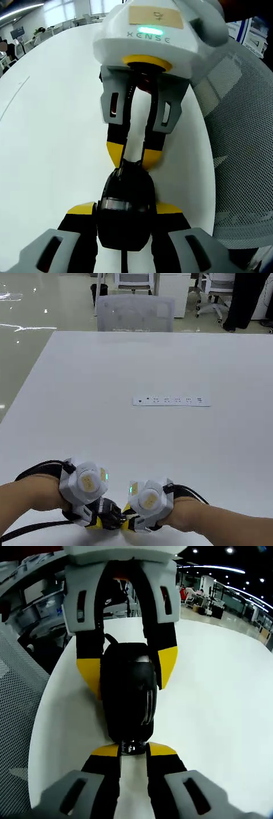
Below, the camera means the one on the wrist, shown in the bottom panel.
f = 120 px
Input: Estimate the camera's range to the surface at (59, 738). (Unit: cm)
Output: 12.2 cm
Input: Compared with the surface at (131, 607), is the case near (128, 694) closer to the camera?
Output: yes
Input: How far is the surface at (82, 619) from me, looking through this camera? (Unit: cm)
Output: 8.0 cm
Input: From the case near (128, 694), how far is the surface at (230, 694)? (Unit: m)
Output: 0.201 m
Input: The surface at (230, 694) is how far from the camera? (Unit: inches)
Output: 6.8 in
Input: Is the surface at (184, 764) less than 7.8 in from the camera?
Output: yes
